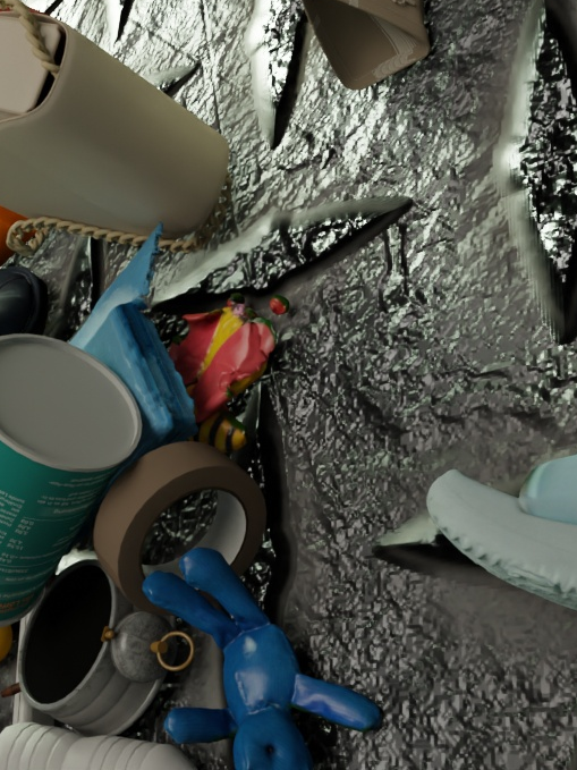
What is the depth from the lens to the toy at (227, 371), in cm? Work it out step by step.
Opposite edges: (243, 295), (198, 440)
Real size parallel to the image plane: about 9.3 cm
Size in pixels = sqrt((243 - 198)^2 + (440 - 295)^2) = 152 px
Focal length: about 1040 px
Distance from the camera = focal length * real size / size in pixels = 1040 * 9.3 / 152 = 63.6 cm
